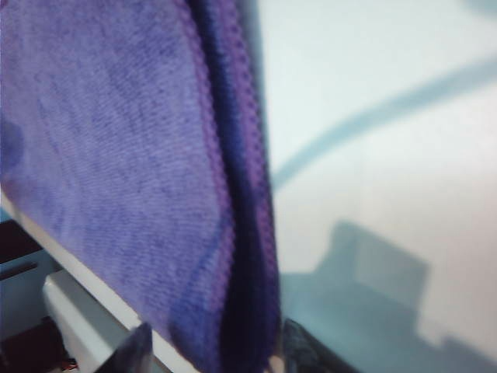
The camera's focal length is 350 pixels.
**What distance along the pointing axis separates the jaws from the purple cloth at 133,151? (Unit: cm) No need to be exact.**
Around 5 centimetres forward.

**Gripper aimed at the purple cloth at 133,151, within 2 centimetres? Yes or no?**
No.

